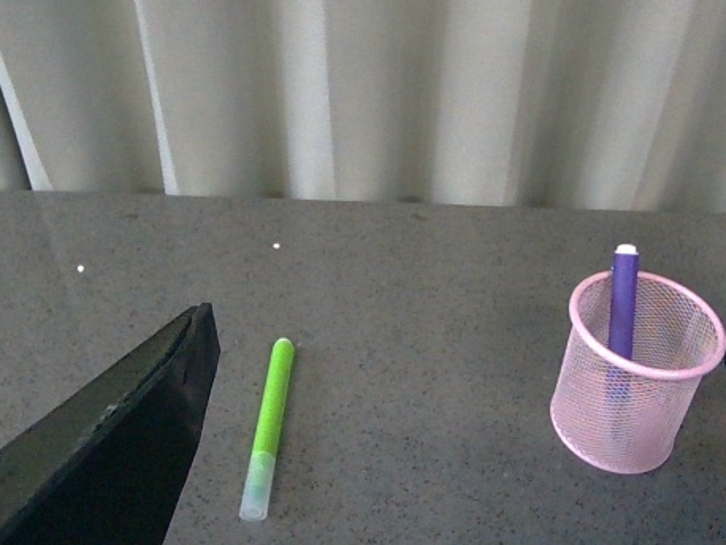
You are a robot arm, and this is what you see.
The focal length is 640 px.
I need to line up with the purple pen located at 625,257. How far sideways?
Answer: right 0.125 metres
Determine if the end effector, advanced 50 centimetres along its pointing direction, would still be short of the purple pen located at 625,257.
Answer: no
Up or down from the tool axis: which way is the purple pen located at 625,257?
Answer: down
